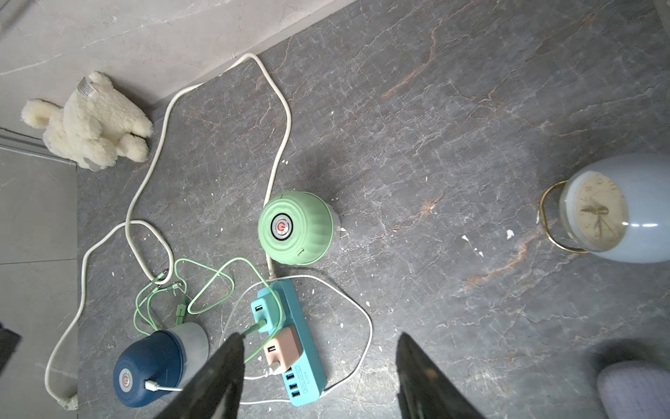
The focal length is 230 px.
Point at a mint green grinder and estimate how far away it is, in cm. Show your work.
Position in the image: (298, 223)
Edges: (271, 258), (320, 198)
Apparent size = √((320 - 271)² + (258 - 198)²) = 77 px
Real size ≈ 8.7 cm
Depth = focal length × real size / apparent size = 230 × 8.7 / 77 = 26.0 cm
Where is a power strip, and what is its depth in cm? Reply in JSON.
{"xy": [303, 377], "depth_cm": 32.5}
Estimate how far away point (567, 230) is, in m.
0.242
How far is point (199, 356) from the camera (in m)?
0.405
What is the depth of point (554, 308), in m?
0.261
